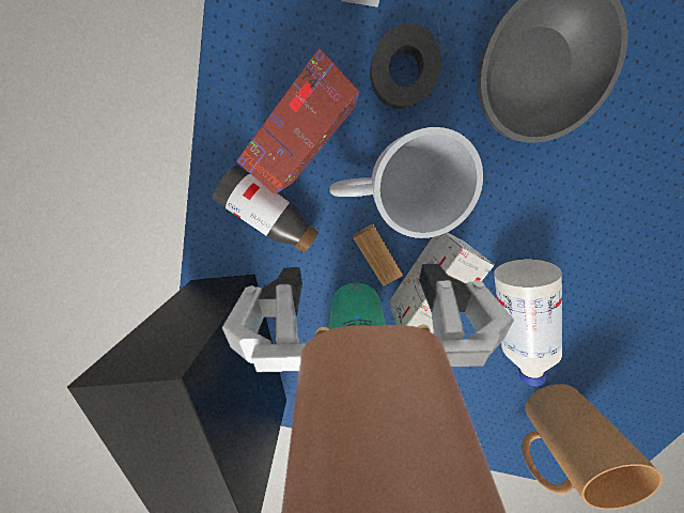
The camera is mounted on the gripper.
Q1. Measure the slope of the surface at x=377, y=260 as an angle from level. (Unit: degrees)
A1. Approx. 0 deg

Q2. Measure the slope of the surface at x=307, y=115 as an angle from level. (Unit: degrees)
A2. Approx. 0 deg

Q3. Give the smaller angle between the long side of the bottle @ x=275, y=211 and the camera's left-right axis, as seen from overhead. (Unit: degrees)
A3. Approx. 37 deg

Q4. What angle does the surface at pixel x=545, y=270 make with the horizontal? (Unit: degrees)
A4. Approx. 90 deg

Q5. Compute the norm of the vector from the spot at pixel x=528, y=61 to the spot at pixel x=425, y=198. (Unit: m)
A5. Approx. 0.152m

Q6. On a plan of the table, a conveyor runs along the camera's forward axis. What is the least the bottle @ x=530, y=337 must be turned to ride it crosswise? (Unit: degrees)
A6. Approx. 73 deg

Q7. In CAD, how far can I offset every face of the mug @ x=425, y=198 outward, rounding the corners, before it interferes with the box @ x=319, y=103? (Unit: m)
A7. Approx. 0.032m

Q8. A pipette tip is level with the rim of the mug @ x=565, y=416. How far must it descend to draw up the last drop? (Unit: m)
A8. Approx. 0.111m

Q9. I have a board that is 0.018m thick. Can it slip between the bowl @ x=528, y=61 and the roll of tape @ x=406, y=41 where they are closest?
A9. Yes

